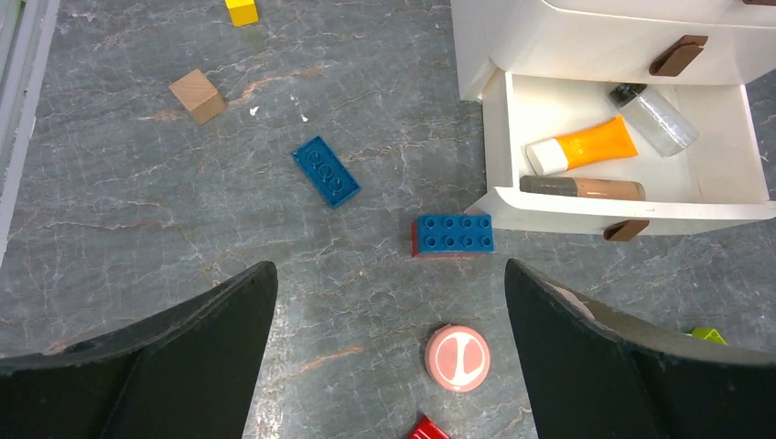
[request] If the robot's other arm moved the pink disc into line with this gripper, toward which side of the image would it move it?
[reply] left
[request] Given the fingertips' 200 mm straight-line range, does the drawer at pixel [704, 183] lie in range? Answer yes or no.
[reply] no
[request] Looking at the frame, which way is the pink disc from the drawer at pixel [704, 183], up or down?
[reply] down
